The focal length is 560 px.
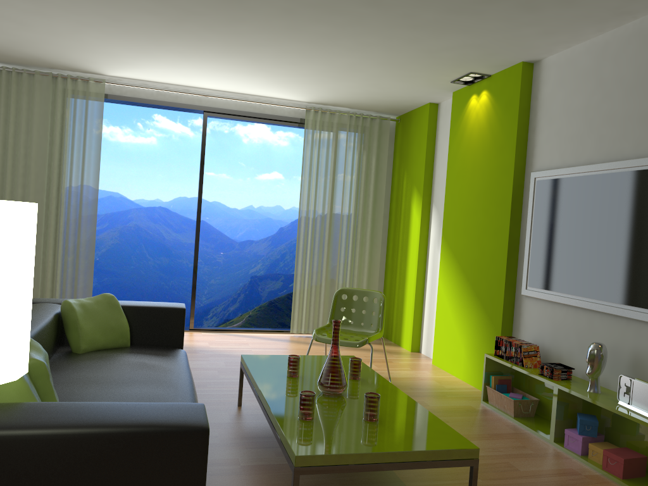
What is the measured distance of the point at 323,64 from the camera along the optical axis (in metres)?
4.80

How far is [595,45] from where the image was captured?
3.73 metres

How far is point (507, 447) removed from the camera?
3.38 m

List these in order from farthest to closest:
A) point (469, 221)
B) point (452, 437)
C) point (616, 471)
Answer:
point (469, 221) → point (616, 471) → point (452, 437)

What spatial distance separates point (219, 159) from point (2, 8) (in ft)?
27.2

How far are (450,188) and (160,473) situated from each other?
423cm

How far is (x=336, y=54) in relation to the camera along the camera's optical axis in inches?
177

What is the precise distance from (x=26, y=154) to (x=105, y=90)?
102 cm

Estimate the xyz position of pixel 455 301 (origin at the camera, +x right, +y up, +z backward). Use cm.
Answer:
(119, -53, -510)

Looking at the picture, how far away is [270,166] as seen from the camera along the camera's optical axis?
491 inches

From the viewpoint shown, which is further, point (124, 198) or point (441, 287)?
point (124, 198)

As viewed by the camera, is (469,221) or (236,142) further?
(236,142)

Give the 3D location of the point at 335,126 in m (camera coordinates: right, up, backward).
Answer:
(0.13, 1.32, -6.39)

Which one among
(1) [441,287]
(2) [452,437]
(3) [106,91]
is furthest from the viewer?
(3) [106,91]

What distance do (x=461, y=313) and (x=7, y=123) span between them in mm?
4741

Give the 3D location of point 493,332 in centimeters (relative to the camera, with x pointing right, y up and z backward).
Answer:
(135, -72, -449)

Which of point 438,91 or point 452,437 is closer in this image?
point 452,437

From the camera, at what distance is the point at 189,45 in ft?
14.9

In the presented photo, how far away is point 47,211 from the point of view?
5674mm

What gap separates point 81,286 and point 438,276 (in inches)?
142

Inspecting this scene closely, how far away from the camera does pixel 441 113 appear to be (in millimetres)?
5826

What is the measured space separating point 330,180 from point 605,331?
3609 millimetres

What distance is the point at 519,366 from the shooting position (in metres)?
3.89
